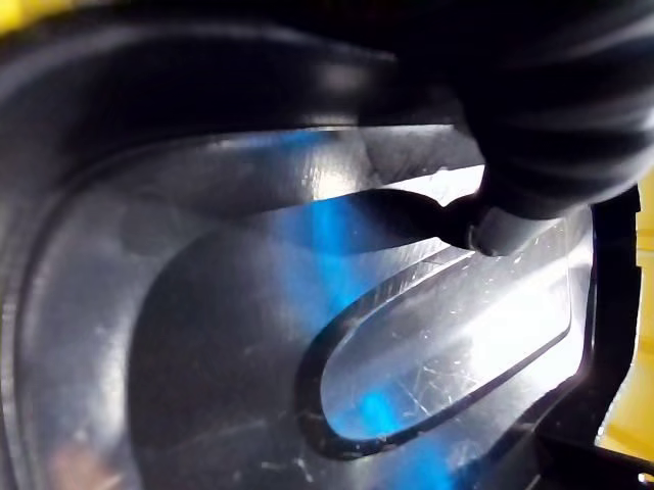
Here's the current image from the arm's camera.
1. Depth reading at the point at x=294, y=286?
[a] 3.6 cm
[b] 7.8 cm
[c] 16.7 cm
[b] 7.8 cm
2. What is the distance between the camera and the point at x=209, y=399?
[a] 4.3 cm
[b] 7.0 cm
[b] 7.0 cm
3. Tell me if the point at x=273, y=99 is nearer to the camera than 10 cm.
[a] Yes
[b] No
[a] Yes
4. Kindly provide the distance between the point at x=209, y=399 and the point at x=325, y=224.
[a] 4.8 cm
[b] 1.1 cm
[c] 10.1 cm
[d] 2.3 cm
[a] 4.8 cm
